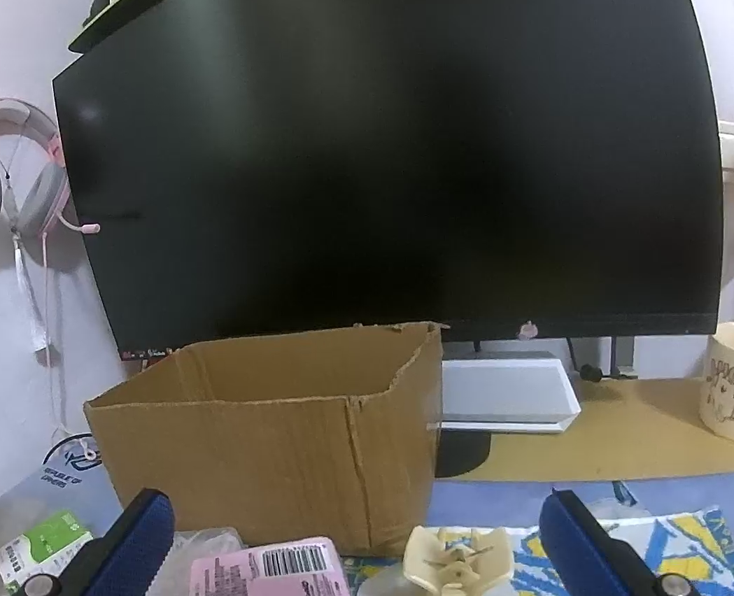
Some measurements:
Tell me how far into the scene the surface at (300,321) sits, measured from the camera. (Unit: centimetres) 36.8 cm
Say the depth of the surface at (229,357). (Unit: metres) 0.376 m
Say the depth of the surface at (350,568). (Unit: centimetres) 21.4 cm
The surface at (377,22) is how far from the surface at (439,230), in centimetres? 16.6 cm
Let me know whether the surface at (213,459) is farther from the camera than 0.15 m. yes
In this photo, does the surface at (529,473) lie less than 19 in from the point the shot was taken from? yes
